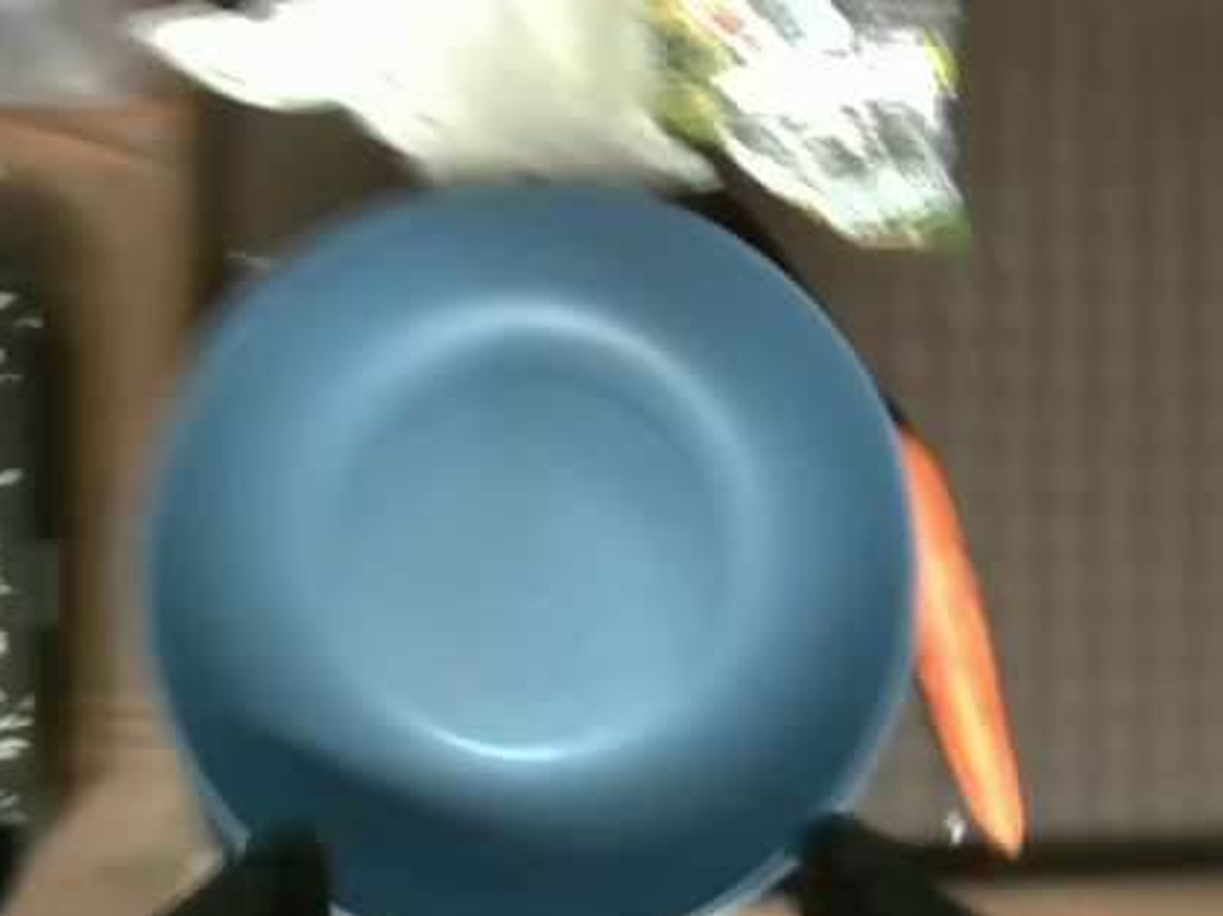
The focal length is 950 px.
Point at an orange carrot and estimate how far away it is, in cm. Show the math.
Pixel: (955, 662)
Opposite edges: (911, 432), (990, 837)
Apparent span = √((990 − 911)² + (837 − 432)²) = 413 px
Real span ≈ 12.8 cm
Depth = focal length × real span ÷ apparent span = 950 × 12.8 ÷ 413 = 29.4 cm
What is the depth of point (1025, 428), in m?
0.304
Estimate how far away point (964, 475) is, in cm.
30.2
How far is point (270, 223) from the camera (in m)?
0.286
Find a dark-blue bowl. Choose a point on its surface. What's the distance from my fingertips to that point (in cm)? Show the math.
Where the fingertips would meet: pixel (548, 865), depth ≈ 9.5 cm
Dark-blue bowl: pixel (528, 572), depth ≈ 28.9 cm
Forward = object depth − fingertip depth = 28.9 − 9.5 = 19.4 cm
Right of the fingertips ≈ -0.8 cm
Down from the fingertips ≈ -2.1 cm
Straight-line distance = √(forward² + right² + down²) = √(19.4² + (-0.8)² + (-2.1)²) = 19.5 cm
